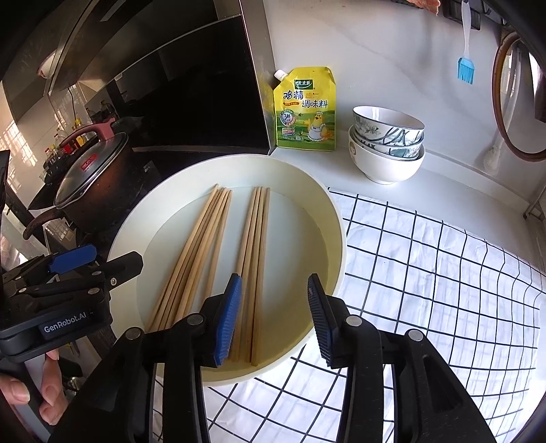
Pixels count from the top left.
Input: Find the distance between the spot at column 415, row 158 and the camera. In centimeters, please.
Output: about 25 cm
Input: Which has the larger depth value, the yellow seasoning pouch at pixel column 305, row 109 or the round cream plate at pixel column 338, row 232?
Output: the yellow seasoning pouch
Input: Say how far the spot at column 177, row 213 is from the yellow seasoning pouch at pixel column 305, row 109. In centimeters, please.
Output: about 30 cm
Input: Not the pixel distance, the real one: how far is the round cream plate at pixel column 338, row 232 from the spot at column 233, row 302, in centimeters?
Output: about 13 cm
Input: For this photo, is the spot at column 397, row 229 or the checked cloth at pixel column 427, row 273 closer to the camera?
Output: the checked cloth at pixel column 427, row 273
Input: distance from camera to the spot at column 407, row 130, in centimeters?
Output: about 21 cm
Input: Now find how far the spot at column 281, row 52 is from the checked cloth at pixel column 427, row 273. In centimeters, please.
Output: about 45 cm
